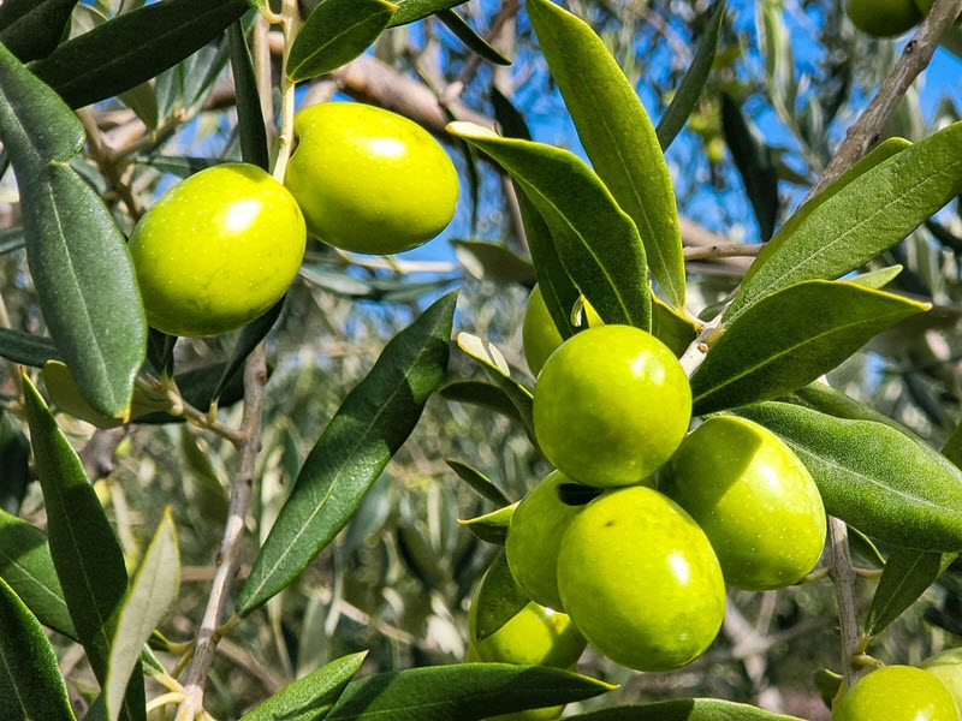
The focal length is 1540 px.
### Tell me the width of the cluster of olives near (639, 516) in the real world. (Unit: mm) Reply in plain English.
33mm wide.

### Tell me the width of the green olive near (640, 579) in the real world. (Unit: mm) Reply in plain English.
21mm wide.

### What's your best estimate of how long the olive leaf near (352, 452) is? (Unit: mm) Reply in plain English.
Around 57mm, longest side.

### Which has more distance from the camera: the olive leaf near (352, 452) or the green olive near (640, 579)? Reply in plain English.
It would be the olive leaf.

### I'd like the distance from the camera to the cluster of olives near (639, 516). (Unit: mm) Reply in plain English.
It's about 173mm away.

